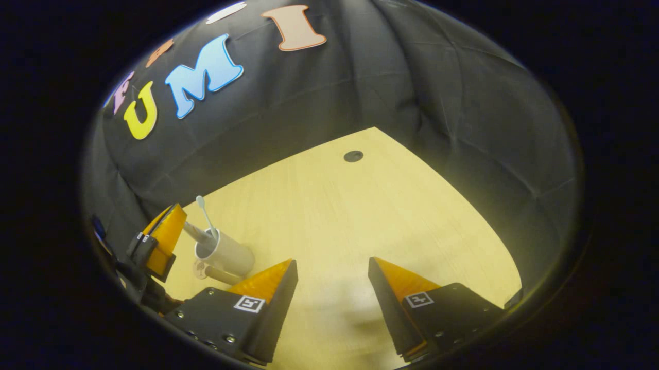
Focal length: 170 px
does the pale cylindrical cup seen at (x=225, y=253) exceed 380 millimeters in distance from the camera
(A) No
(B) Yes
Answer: A
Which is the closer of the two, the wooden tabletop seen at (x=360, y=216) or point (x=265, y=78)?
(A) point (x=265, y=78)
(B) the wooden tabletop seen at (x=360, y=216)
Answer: B
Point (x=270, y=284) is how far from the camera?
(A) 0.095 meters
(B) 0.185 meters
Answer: A
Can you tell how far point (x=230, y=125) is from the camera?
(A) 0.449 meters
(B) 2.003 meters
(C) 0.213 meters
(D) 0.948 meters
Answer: A
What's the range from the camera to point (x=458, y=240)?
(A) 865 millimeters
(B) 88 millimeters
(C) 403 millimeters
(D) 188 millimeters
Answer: D
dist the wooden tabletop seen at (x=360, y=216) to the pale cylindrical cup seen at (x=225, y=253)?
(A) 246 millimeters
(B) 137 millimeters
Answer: A
